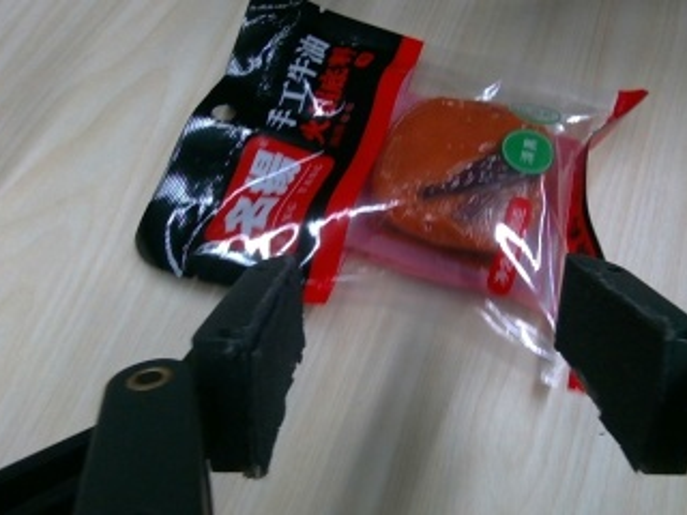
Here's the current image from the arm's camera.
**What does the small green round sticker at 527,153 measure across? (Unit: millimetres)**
About 18 mm across.

